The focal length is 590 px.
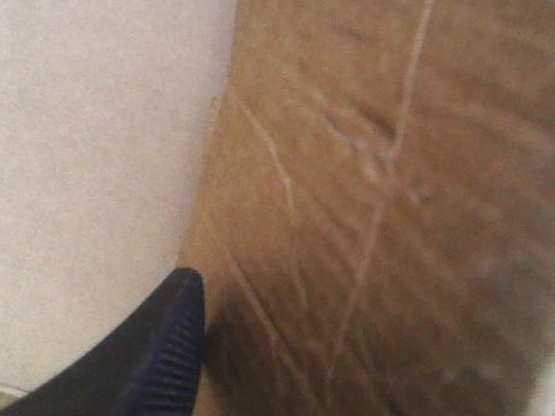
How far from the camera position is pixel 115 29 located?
145mm

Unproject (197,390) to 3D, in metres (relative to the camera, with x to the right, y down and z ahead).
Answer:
(-0.015, 0.035, 0.119)

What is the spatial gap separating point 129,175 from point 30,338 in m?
0.06

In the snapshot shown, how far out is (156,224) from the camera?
162 millimetres

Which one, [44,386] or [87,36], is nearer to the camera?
[44,386]

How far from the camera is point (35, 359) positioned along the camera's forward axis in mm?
180

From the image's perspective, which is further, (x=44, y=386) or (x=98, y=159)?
(x=98, y=159)

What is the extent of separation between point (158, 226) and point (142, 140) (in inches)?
0.94

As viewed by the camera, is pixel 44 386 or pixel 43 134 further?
pixel 43 134

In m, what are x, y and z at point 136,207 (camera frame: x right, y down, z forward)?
(-0.038, 0.000, 0.161)

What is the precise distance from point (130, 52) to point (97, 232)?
0.166ft

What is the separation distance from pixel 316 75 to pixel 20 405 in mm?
66

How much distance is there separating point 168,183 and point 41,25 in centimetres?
5.1

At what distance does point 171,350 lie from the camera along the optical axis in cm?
9.6

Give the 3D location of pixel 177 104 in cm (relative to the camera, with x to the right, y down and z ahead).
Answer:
(-2.6, -2.6, 15.0)

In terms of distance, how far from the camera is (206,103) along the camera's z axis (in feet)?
0.49

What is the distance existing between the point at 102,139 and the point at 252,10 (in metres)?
0.06

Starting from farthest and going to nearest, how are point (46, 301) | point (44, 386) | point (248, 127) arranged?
point (46, 301)
point (248, 127)
point (44, 386)

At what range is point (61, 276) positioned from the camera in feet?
0.56

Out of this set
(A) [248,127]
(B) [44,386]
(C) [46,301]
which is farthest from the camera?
(C) [46,301]

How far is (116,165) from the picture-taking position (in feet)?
0.52

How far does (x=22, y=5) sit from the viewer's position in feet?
0.48

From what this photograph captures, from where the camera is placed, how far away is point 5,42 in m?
0.15
